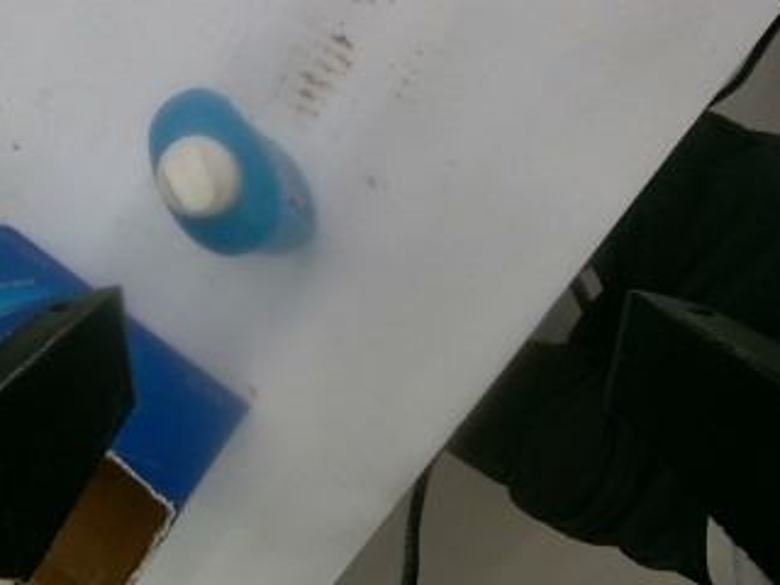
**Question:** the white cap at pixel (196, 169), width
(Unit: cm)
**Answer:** I'd put it at 3.4 centimetres.

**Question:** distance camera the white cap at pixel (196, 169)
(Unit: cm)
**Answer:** Close to 20.7 centimetres.

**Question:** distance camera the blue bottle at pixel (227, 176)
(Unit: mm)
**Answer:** Estimated at 214 millimetres.

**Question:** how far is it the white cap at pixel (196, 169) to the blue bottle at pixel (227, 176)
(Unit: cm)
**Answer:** Estimated: 1.3 centimetres.

